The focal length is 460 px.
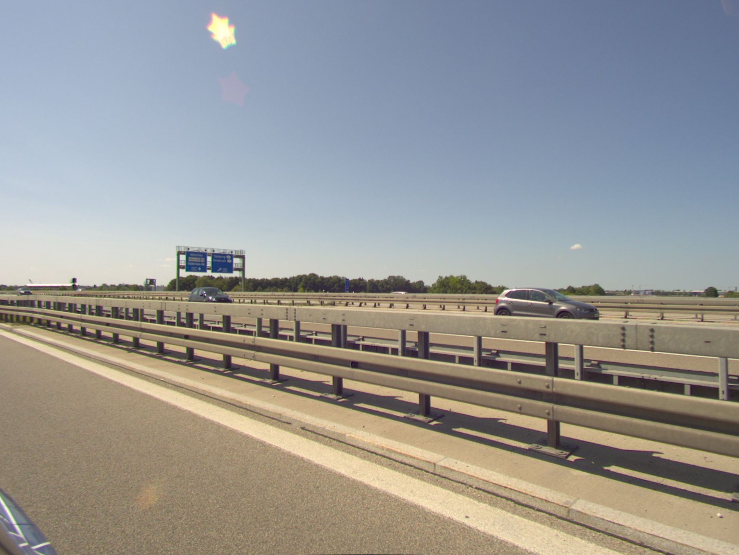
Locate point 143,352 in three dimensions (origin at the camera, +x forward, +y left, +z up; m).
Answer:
(9.91, 4.85, -1.55)

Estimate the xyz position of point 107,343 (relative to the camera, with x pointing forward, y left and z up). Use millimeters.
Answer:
(11680, 6640, -1619)

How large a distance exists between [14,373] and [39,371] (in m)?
0.37

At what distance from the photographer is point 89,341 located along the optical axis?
1224 centimetres

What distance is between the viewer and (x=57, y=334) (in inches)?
562

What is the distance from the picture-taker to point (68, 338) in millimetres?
12880

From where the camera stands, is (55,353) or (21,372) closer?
(21,372)

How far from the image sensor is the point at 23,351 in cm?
1091

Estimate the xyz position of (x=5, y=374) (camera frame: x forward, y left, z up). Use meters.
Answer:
(7.91, 6.25, -1.62)

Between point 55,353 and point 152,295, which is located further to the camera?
point 152,295

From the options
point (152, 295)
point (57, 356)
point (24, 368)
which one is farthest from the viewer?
point (152, 295)

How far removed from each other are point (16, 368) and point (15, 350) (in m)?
3.20

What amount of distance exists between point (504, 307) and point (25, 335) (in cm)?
1671

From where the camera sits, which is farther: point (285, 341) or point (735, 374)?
point (285, 341)

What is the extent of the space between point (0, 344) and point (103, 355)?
17.4 ft

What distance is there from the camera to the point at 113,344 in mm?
11076

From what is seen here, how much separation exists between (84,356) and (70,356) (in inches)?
19.2

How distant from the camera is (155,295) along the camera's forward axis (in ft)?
195

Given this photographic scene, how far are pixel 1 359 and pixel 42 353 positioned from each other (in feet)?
2.49

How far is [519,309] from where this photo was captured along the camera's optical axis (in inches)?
729

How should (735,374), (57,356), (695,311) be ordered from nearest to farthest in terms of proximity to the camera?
1. (735,374)
2. (57,356)
3. (695,311)

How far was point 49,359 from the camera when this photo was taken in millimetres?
9546

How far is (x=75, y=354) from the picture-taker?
10071 mm
